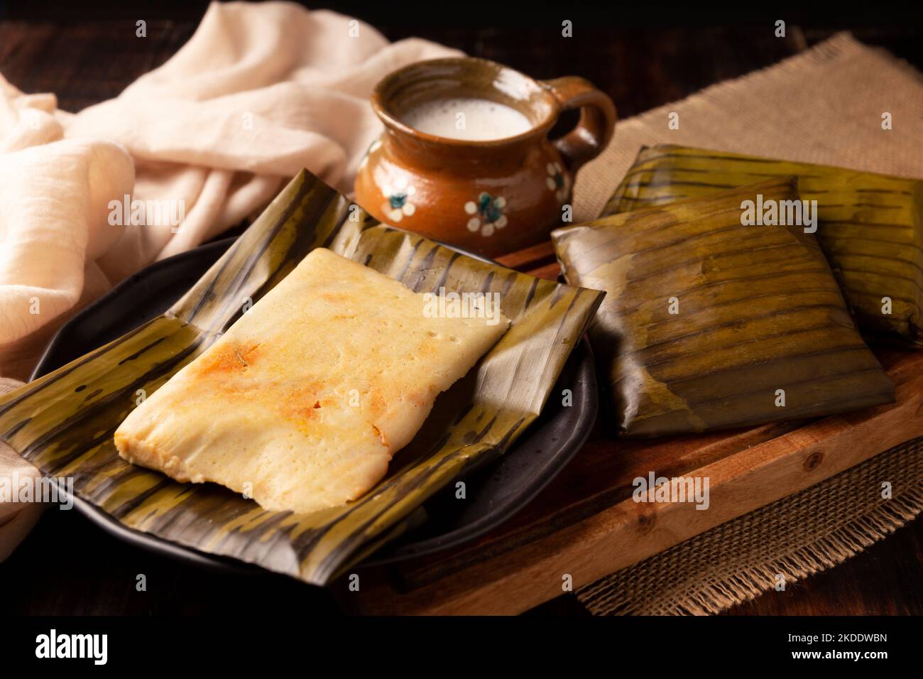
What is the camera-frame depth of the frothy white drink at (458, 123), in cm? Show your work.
Edges: (401, 118), (533, 126)
Actual size across the view ≈ 6.0 cm
Size in the image = √((533 - 401)² + (126 - 118)²) = 132 px
Focal length ≈ 1040 px
Distance from the camera = focal length × actual size / size in the image = 1040 × 6.0 / 132 = 47.3 cm
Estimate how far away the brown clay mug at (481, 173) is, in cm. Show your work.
Edges: (368, 150), (603, 150)
Actual size across the view ≈ 10.5 cm
Size in the image = 603 - 368 = 235 px
Distance from the camera = focal length × actual size / size in the image = 1040 × 10.5 / 235 = 46.5 cm
